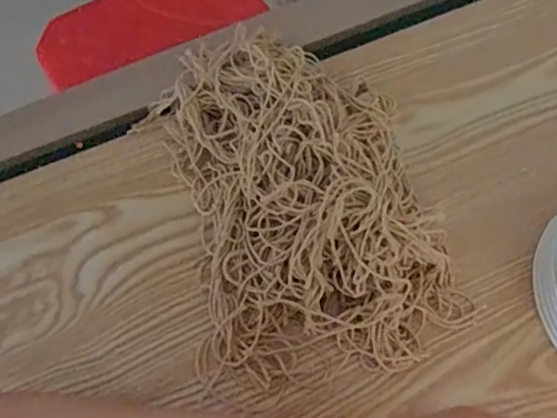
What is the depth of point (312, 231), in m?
0.358
